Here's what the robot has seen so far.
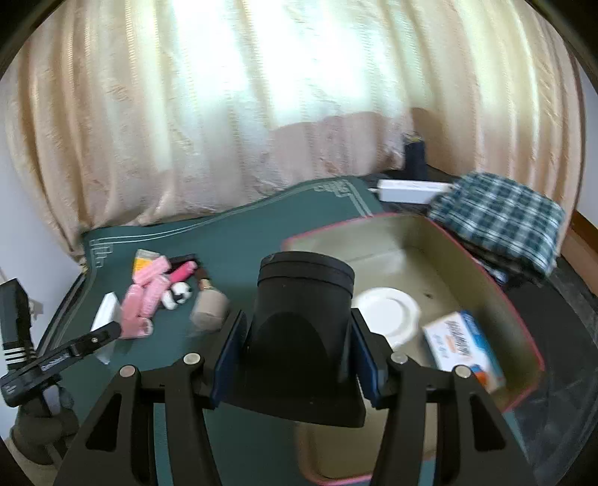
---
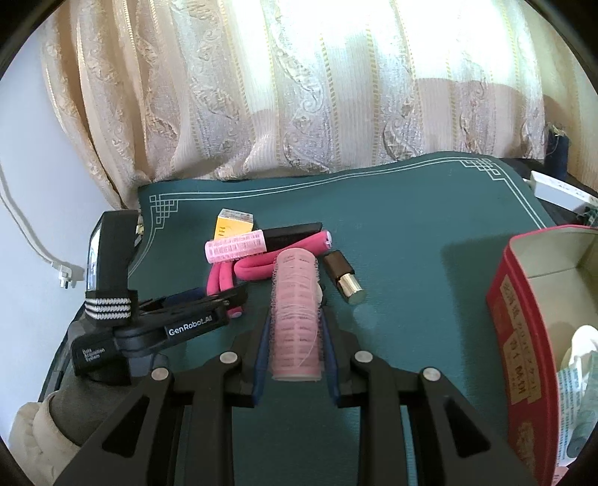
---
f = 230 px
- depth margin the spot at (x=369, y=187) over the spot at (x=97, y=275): 23.1 cm
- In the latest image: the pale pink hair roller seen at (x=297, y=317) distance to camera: 10.7 cm
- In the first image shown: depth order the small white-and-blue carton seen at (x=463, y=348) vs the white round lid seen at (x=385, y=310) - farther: the white round lid
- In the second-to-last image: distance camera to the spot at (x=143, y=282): 33.5 cm
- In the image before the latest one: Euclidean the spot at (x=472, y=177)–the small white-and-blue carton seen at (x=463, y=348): 30.0 cm
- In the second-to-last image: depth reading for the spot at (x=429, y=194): 36.1 cm
